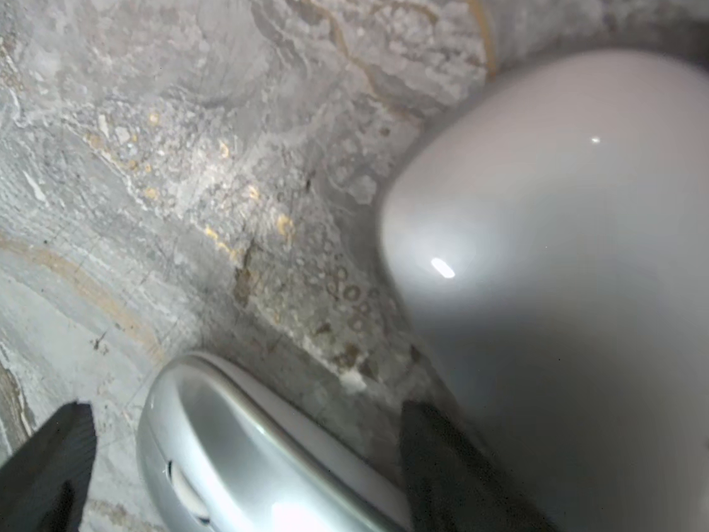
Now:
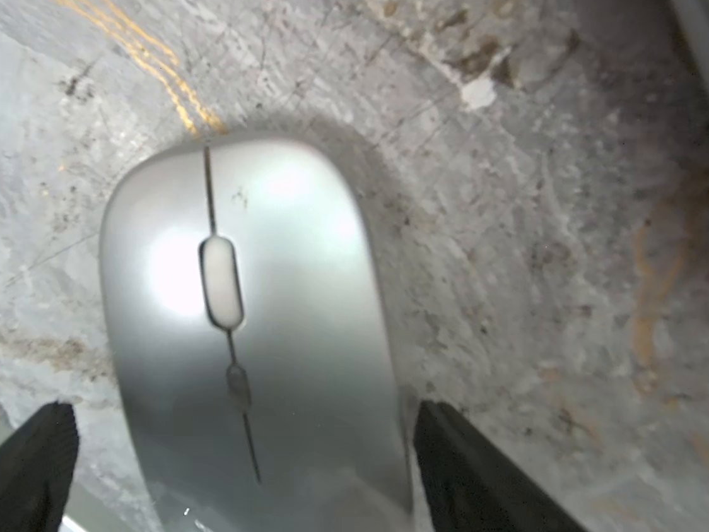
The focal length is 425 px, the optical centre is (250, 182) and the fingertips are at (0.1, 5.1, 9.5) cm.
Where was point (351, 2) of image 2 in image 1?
[250, 311]
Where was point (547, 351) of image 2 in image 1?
out of view
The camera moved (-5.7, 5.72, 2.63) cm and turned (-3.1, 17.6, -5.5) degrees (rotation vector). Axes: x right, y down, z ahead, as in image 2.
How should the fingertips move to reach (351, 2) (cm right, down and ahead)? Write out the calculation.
Same point in image 1: (250, 311)
Lens distortion: small, but non-square pixels can throw off triangulation
Depth ~ 8.3 cm
Right of the camera ~ 2.0 cm
Down from the camera ~ -3.3 cm
Offset = (right, down, depth) - fingertips = (2.0, -3.3, 8.3) - (0.1, 5.1, 9.5) = (1.9, -8.4, -1.2) cm
Between the fingers? no
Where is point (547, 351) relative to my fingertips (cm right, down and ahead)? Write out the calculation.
Same point in image 1: out of view, so can't triangulate
Depth ~ 9.2 cm
Right of the camera ~ 6.5 cm
Down from the camera ~ 3.4 cm
Offset = (right, down, depth) - fingertips = (6.5, 3.4, 9.2) - (0.1, 5.1, 9.5) = (6.4, -1.7, -0.3) cm
Between the fingers? no
